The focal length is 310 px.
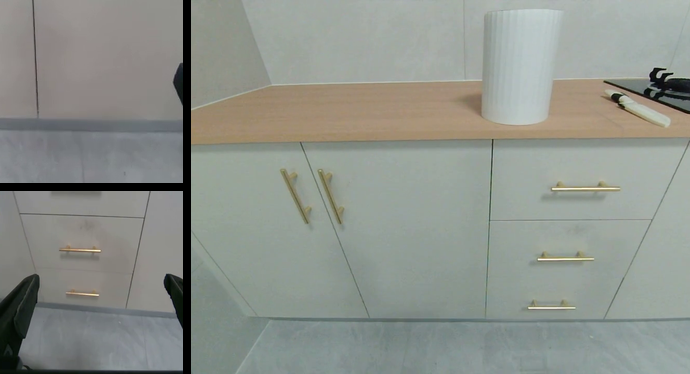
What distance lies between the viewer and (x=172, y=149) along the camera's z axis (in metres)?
0.977

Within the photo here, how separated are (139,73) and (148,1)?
0.194 meters

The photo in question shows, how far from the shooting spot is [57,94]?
80.5 cm

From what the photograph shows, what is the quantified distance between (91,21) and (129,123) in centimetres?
42.8

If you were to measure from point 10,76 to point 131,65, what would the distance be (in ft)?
0.956

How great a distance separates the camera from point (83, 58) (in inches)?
28.58

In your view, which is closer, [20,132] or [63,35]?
[63,35]

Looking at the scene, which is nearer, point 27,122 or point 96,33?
point 96,33

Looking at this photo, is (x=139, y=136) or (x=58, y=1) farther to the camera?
(x=139, y=136)

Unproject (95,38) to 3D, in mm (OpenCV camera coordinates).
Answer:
(7, -118, 687)

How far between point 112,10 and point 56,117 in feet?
1.176

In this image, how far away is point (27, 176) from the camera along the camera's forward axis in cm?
85.8

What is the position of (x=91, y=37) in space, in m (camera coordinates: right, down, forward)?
(-0.001, -0.120, 0.684)

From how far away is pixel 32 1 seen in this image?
0.603 meters

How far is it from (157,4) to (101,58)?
17.2 cm

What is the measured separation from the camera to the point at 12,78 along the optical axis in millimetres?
746

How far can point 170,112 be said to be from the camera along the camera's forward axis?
899 mm

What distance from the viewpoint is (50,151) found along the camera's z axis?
3.027 feet

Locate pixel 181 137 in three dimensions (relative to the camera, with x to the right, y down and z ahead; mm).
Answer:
(272, 141, 1012)

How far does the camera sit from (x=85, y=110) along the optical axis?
33.90 inches

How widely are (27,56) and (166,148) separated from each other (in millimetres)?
526
